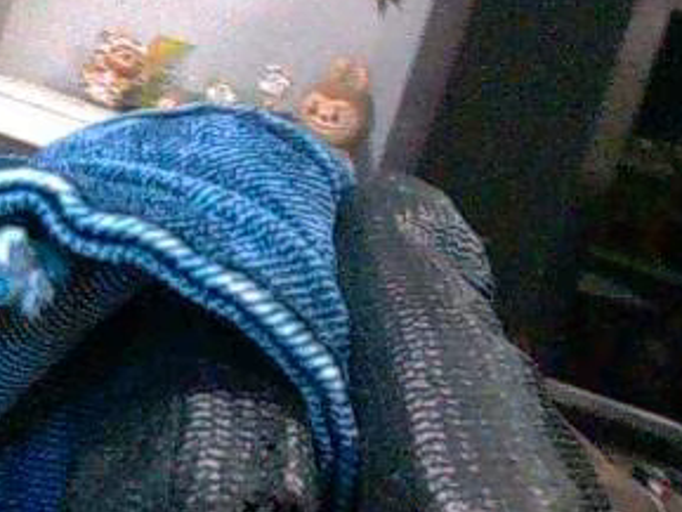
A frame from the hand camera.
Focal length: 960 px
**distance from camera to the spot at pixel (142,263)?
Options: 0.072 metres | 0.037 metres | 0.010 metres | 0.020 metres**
0.072 metres

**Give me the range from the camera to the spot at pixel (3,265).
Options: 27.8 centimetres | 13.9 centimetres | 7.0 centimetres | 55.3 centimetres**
7.0 centimetres

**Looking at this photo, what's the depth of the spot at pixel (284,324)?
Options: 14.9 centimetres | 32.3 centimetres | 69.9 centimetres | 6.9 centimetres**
6.9 centimetres

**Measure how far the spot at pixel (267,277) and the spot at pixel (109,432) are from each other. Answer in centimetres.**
1.6 centimetres.

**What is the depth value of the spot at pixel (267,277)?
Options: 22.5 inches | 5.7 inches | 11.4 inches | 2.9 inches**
2.9 inches

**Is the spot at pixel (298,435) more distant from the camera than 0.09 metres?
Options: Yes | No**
No

